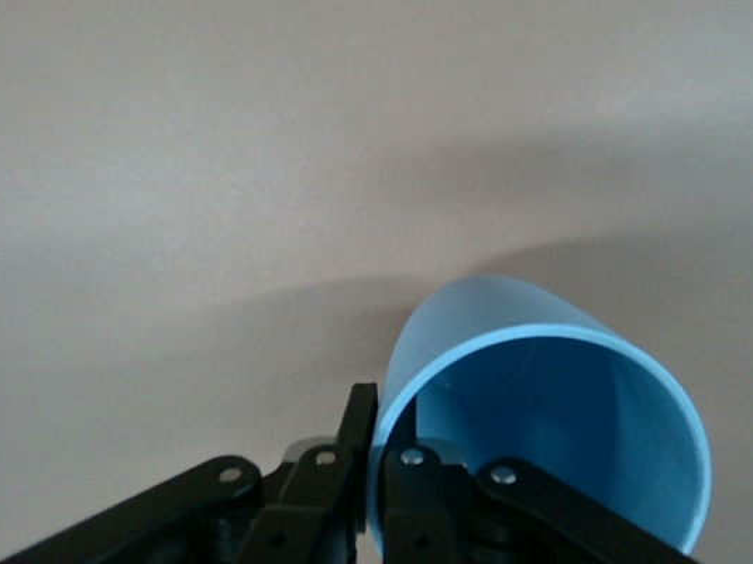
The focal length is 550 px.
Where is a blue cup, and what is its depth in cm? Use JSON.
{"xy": [513, 374], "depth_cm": 23.8}
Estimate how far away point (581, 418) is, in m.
0.186
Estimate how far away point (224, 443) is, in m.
0.257
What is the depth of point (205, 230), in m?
0.248
